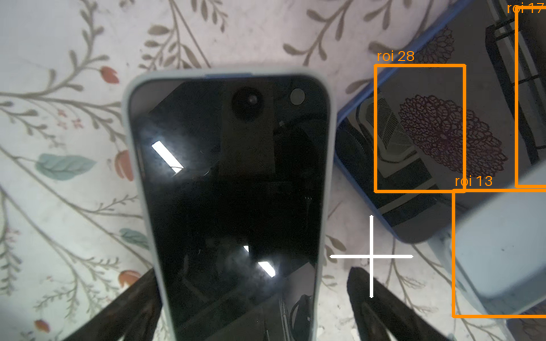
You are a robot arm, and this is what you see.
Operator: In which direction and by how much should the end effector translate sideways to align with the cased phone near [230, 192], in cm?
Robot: 1.0 cm left, more or less.
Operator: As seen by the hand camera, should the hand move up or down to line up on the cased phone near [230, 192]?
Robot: Head up to aim at the cased phone near [230, 192].
